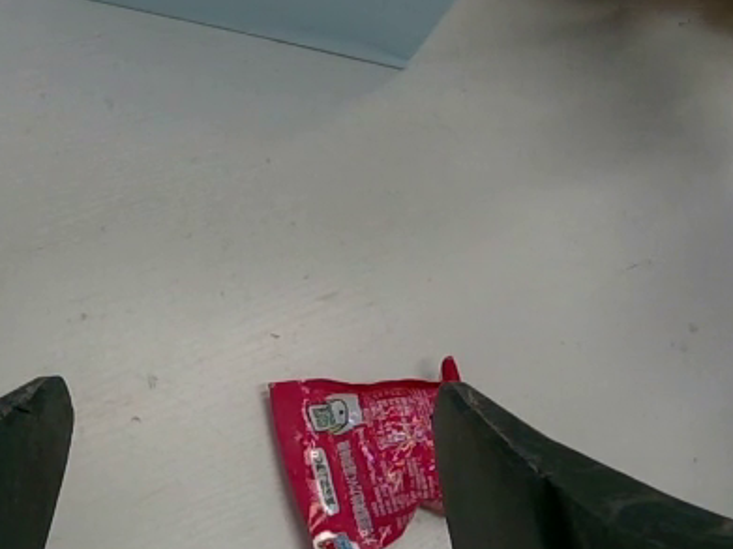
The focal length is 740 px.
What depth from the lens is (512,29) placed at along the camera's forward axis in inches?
19.91

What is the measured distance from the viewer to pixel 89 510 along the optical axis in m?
0.307

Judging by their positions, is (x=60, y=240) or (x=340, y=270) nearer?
(x=60, y=240)

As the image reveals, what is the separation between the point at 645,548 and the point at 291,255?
0.329 meters

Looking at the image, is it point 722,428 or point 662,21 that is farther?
point 662,21

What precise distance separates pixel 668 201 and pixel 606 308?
0.099m

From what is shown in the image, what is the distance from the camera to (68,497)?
30.6cm

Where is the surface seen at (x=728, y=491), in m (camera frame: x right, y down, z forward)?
(0.206, 0.126, 0.442)

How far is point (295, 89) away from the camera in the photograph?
0.425 metres

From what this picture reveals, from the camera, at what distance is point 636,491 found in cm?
9.2

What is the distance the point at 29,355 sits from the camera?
0.320 metres

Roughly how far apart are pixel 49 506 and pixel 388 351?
269 millimetres

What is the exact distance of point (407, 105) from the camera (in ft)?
1.481

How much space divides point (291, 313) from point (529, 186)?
178mm

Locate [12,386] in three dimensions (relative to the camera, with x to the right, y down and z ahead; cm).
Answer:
(-15.9, 5.0, 31.2)

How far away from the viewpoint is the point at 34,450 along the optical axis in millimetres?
121

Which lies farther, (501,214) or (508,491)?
(501,214)

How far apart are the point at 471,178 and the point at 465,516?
1.125ft

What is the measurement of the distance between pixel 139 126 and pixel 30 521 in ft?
0.966

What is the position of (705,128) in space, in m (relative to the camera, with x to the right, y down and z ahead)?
(0.231, -0.099, 0.541)

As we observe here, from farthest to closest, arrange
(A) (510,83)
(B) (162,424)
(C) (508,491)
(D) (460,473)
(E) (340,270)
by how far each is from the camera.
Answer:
1. (A) (510,83)
2. (E) (340,270)
3. (B) (162,424)
4. (D) (460,473)
5. (C) (508,491)

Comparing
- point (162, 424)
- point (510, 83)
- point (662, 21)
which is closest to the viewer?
point (162, 424)

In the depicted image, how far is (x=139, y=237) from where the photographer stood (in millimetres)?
359
